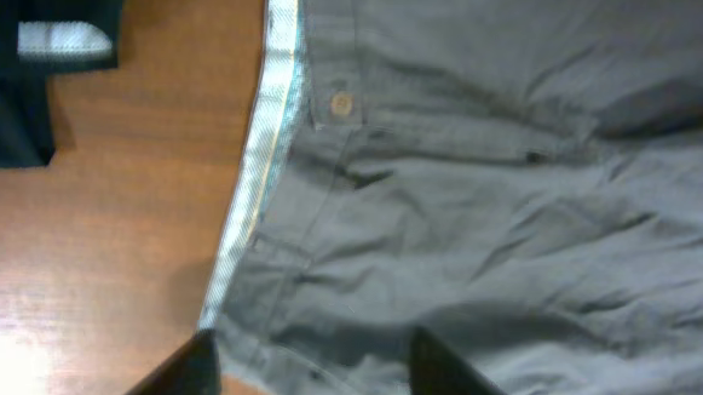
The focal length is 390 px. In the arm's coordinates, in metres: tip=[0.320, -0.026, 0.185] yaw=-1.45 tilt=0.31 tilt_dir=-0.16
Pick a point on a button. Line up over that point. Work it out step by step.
Button: at (341, 104)
Spot straight below the gripper: (292, 216)
Offset right in the image ~ 0.034 m
Offset up in the image ~ 0.076 m
Image right, in the arm's axes = (cos(yaw), sin(yaw)) = (cos(-1.45), sin(-1.45)) = (0.121, -0.993)
Image up, in the arm's axes = (-sin(yaw), cos(yaw)) = (0.993, 0.121)
Move = offset right * image right + offset up * image up = 0.034 * (0.121, -0.993) + 0.076 * (0.993, 0.121) = (0.080, -0.025) m
Goal = tip + move = (0.320, -0.026) + (0.080, -0.025) = (0.400, -0.051) m
Length of the move = sqrt(0.080**2 + (-0.025)**2) = 0.084 m
Lined up before moving (within 0.02 m)? 0.084 >= 0.02, so no
